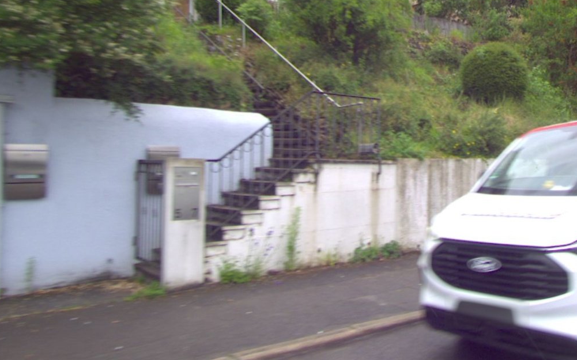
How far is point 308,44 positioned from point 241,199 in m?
5.60

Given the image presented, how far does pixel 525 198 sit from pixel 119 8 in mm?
4914

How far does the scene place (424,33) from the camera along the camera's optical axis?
1461cm

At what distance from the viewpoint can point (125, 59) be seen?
22.8 feet

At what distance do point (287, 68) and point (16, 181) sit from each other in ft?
17.1

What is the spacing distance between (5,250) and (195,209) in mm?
2230

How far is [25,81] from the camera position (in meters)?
7.12

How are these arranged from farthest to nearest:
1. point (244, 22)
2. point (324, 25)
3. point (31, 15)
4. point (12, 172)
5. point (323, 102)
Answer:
point (244, 22)
point (324, 25)
point (323, 102)
point (12, 172)
point (31, 15)

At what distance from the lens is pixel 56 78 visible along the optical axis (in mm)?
7397

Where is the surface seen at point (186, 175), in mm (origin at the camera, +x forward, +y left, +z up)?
(6853, 1158, 58)

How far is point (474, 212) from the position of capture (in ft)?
14.8

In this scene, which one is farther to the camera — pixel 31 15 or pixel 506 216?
pixel 31 15

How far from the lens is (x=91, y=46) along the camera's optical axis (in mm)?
6878

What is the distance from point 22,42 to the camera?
5842 millimetres

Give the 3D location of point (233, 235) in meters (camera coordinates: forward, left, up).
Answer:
(7.27, 0.66, -0.65)

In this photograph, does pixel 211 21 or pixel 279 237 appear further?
pixel 211 21

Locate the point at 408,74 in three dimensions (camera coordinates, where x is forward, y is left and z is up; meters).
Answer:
(12.45, -2.70, 2.26)

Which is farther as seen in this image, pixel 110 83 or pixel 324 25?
pixel 324 25

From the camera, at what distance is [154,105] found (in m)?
7.96

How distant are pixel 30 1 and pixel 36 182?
6.85 feet

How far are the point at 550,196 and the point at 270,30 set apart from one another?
1030cm

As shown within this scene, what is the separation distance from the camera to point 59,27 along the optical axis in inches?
236

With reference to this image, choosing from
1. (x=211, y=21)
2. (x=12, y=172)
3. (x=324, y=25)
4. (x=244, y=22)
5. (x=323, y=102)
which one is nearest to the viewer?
(x=12, y=172)
